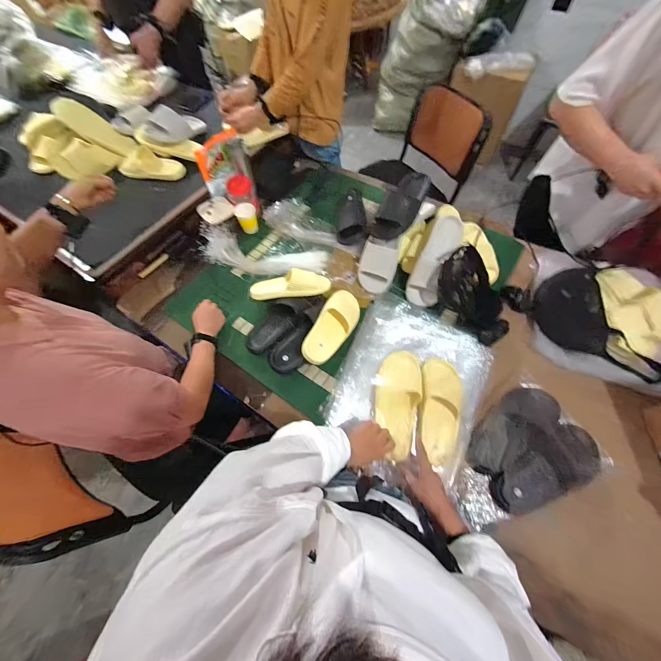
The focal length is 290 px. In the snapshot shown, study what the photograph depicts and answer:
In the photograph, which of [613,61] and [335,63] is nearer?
[613,61]

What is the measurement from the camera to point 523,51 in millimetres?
1494

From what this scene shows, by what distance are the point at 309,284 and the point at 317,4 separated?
75.6 cm

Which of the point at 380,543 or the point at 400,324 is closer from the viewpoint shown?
the point at 380,543

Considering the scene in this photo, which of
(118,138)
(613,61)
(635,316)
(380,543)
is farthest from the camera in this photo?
(118,138)

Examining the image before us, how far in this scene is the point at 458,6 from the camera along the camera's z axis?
4.866 ft

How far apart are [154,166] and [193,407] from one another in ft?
2.88

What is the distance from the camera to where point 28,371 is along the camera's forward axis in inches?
21.59

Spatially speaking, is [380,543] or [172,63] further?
[172,63]

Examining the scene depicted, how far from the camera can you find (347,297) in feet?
2.70

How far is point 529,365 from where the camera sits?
0.75 metres

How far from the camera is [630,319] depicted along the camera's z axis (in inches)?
29.39

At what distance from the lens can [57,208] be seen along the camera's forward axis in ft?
2.51

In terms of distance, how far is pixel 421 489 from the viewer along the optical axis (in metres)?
0.55

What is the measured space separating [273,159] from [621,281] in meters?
1.20

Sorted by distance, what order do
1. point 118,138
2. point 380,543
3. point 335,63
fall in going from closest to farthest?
point 380,543
point 335,63
point 118,138

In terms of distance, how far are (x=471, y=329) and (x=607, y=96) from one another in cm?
58.2

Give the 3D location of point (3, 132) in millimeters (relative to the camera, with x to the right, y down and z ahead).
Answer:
(-1215, -737, 1065)

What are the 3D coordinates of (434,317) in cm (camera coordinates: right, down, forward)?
(29.4, -3.5, 80.7)

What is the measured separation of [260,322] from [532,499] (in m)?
0.79

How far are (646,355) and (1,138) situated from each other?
83.83 inches

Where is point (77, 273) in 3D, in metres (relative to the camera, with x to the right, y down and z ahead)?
(-0.720, -0.164, 0.816)

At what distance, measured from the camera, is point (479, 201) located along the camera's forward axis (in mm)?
1619
